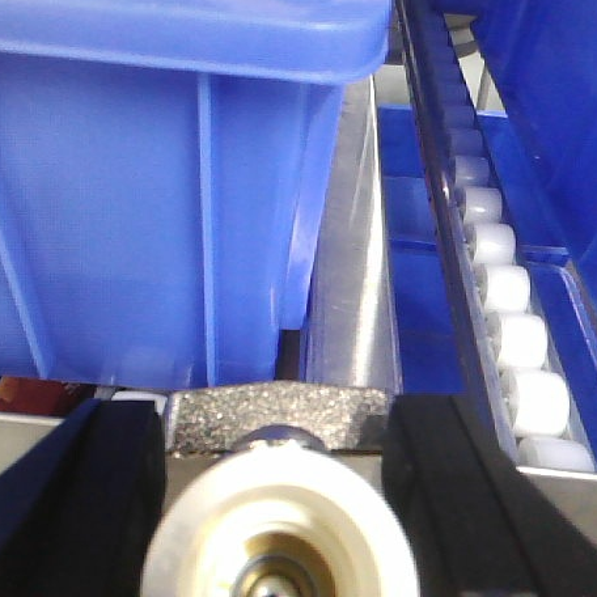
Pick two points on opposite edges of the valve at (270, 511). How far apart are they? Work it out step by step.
Actual span ≈ 3.1 cm
Edge pixels: (168, 511), (390, 511)
Span in the image = 390 - 168 = 222 px
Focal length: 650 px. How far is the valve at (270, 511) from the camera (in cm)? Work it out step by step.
Depth = focal length × actual span / span in the image = 650 × 3.1 / 222 = 9.1 cm
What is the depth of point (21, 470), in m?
0.085
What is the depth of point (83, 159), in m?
0.196
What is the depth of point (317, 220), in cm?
22.7
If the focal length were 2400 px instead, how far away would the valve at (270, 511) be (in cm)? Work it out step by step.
Depth = focal length × actual span / span in the image = 2400 × 3.1 / 222 = 33.5 cm
